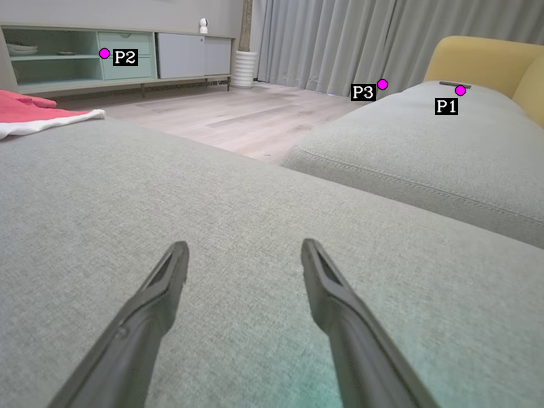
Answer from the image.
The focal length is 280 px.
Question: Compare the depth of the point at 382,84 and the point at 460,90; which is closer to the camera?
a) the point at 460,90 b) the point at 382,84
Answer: a

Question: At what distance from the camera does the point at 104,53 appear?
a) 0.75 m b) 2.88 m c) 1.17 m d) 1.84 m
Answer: d

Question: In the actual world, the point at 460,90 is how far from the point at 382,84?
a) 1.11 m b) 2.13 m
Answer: b

